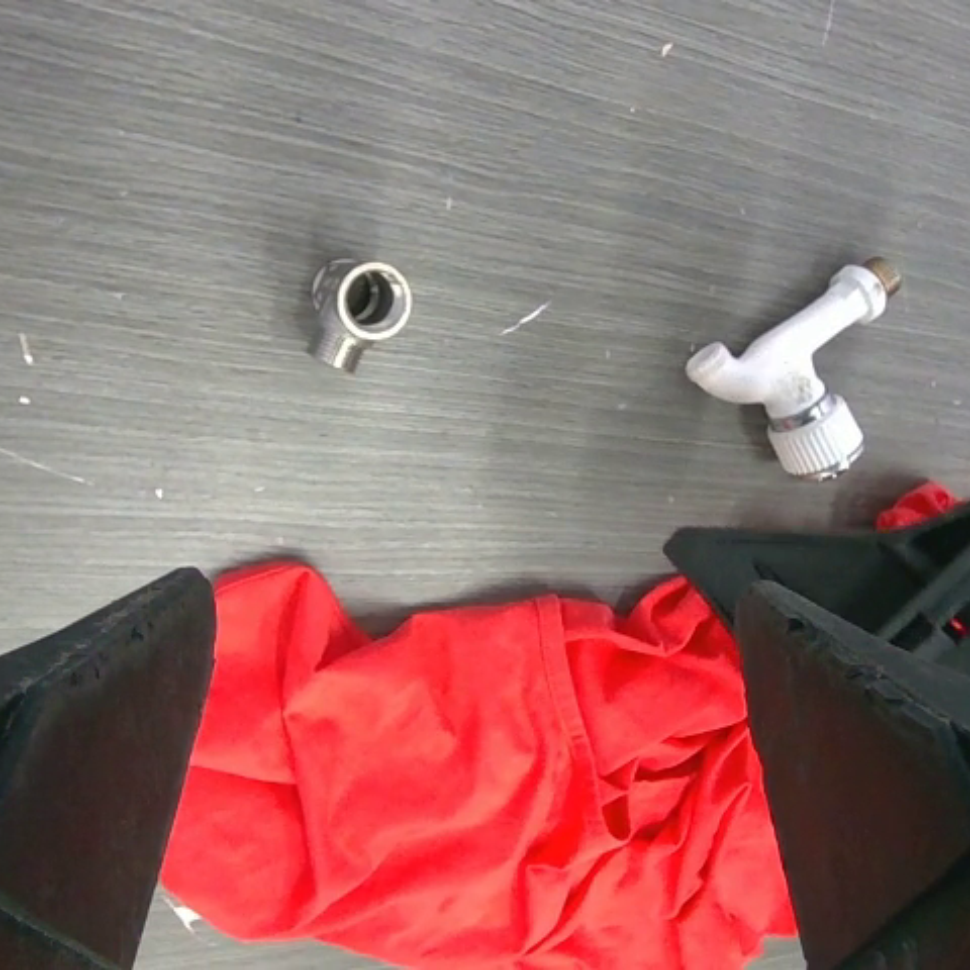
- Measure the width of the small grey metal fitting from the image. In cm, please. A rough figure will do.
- 3 cm
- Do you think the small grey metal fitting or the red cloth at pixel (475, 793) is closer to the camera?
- The small grey metal fitting
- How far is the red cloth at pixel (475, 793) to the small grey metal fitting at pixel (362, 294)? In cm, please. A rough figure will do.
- 21 cm
